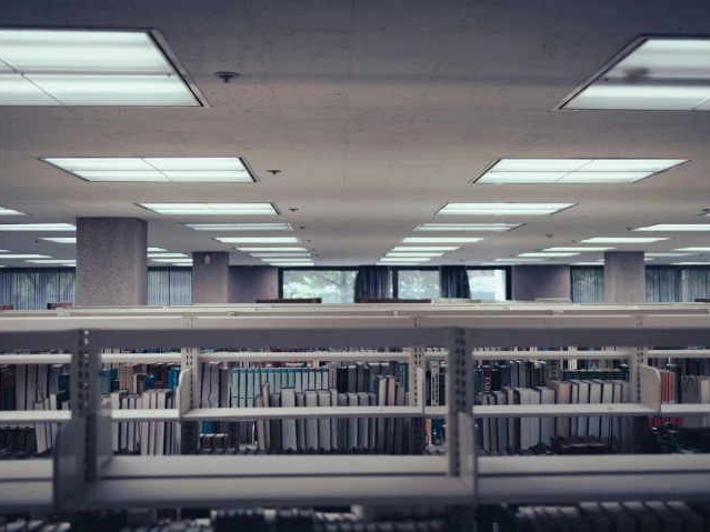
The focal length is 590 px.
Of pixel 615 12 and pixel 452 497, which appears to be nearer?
pixel 452 497

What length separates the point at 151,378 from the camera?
388cm

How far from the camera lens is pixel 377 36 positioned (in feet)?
7.69

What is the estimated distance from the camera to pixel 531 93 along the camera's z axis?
9.80 ft

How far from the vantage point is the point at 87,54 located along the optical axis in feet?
8.55

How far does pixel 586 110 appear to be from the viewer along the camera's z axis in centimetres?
325

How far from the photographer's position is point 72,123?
3.59m

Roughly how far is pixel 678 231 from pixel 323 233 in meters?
5.84

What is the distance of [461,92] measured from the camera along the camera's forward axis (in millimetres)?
2990

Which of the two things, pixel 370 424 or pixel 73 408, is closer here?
pixel 73 408

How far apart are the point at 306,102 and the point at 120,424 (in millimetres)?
2027

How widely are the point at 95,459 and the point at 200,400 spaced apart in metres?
1.72

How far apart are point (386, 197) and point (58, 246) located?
821cm

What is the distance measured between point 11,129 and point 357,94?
86.1 inches

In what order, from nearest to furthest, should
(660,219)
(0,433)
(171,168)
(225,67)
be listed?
(225,67) < (0,433) < (171,168) < (660,219)

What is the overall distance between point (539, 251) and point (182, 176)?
10.4m

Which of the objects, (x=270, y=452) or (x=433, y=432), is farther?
(x=433, y=432)

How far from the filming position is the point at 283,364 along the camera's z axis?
461cm

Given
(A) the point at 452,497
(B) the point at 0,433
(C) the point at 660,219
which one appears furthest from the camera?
(C) the point at 660,219

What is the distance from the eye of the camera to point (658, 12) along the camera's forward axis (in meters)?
2.10

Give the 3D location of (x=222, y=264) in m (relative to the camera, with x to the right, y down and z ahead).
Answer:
(-3.10, -0.03, 14.16)

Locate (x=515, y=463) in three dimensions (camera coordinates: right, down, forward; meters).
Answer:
(0.45, 0.55, 1.64)

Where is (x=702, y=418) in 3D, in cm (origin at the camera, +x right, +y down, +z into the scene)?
(220, 96, 364)
